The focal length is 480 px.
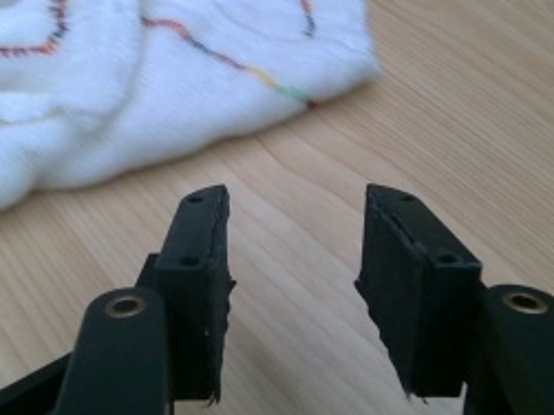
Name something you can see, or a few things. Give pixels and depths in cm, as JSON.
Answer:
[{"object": "cloth", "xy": [12, 69], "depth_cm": 14.7}]

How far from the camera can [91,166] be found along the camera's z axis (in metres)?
0.147

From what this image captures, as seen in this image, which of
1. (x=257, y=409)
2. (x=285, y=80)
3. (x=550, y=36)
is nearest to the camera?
(x=257, y=409)

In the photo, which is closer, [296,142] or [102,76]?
[102,76]

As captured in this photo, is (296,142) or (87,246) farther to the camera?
(296,142)

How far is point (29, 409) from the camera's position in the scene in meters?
0.061

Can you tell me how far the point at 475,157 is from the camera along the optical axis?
188 mm

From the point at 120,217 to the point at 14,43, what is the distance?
0.218 ft

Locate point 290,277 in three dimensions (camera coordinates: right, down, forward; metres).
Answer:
(0.004, 0.021, 0.150)

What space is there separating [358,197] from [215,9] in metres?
0.087

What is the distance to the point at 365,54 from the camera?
7.35 inches

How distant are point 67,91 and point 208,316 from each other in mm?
102

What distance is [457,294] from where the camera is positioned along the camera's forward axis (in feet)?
0.239

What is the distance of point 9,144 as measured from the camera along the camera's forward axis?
0.136 m

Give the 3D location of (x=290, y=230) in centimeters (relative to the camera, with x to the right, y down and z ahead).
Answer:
(0.4, 0.7, 15.8)

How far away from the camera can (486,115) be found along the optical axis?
201 mm

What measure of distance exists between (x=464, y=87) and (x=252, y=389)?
0.154 meters

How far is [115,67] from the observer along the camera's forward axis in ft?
0.480
